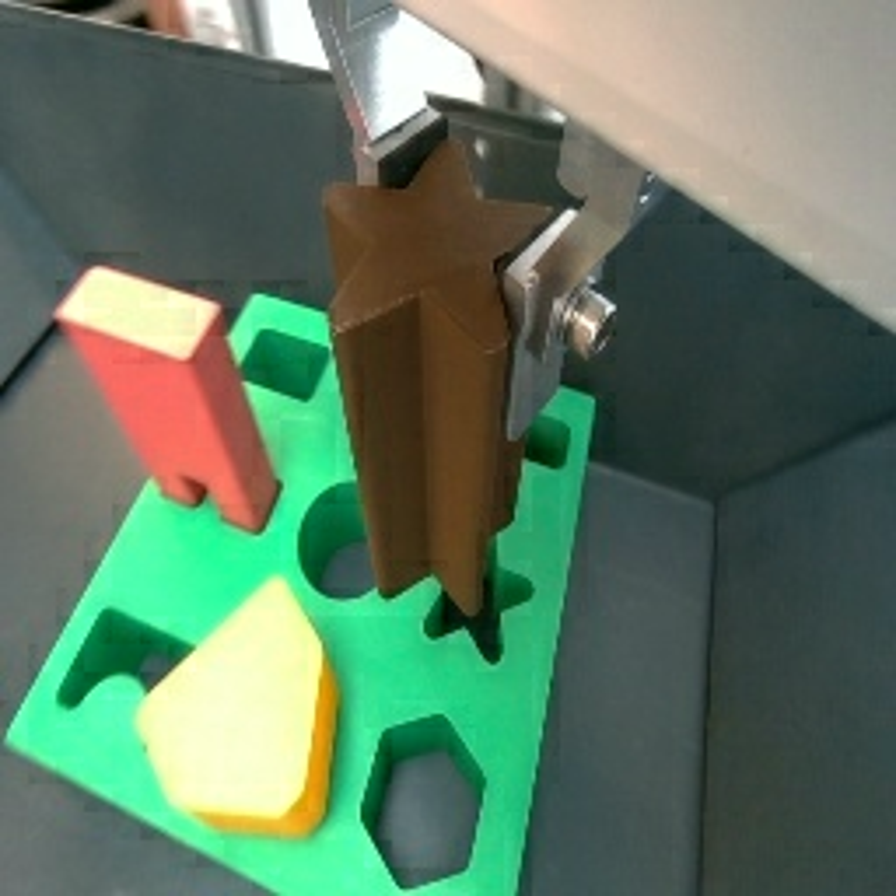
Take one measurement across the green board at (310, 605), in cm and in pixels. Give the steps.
Real span ~ 22.9 cm
Opposite edges: (112, 543), (546, 680)
Span in pixels = sqrt((546 - 112)**2 + (680 - 543)**2) = 455 px
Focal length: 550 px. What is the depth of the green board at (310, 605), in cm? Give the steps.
Depth = focal length * real span / span in pixels = 550 * 22.9 / 455 = 27.7 cm
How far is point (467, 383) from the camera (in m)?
0.114
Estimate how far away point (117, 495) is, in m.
0.359
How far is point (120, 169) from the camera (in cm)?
38.5
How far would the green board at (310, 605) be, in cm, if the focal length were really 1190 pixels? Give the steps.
Depth = focal length * real span / span in pixels = 1190 * 22.9 / 455 = 59.9 cm
